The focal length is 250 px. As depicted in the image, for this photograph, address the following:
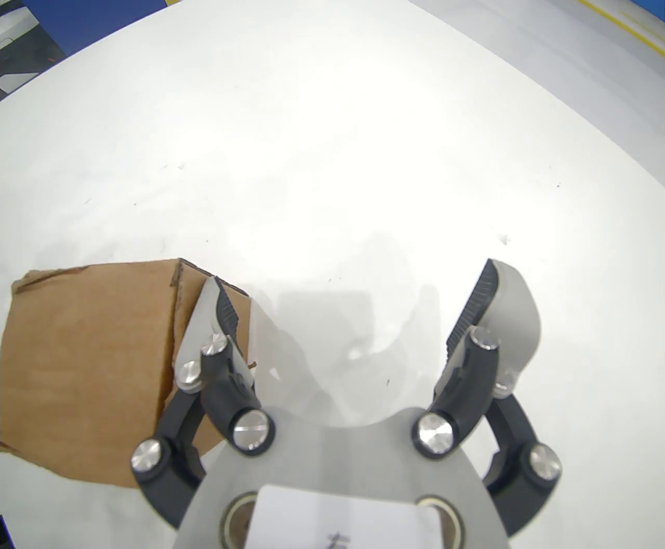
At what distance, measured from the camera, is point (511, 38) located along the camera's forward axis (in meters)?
1.448

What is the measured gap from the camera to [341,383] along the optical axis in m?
0.160

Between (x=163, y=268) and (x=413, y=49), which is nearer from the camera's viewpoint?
(x=163, y=268)

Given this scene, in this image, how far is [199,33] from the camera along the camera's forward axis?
0.949 feet

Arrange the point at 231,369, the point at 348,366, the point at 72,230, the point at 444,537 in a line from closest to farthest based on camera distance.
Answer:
the point at 444,537 → the point at 231,369 → the point at 348,366 → the point at 72,230

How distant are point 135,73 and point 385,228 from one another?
34.3cm

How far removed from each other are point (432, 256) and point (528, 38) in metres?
2.183

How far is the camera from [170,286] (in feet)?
0.310

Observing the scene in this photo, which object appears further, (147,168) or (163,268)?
(147,168)

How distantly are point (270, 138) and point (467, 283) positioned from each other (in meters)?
0.210

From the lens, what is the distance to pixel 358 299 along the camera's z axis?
179 millimetres

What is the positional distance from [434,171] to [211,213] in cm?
19.3

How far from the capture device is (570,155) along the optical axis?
0.751 ft

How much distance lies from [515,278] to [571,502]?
17.4 cm

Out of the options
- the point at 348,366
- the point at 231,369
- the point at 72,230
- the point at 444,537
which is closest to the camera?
the point at 444,537

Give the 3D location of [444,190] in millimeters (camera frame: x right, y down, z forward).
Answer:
(88, -62, 212)

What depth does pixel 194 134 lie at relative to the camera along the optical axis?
0.754 feet

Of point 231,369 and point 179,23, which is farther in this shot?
point 179,23

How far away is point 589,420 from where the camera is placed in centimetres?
15.3

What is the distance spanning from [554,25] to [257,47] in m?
2.417

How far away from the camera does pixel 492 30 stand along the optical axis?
1.467 metres

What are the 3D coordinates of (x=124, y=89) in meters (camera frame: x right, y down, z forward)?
(-0.243, -0.194, 0.254)

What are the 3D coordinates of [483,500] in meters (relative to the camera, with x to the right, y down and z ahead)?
(0.029, 0.049, 0.048)
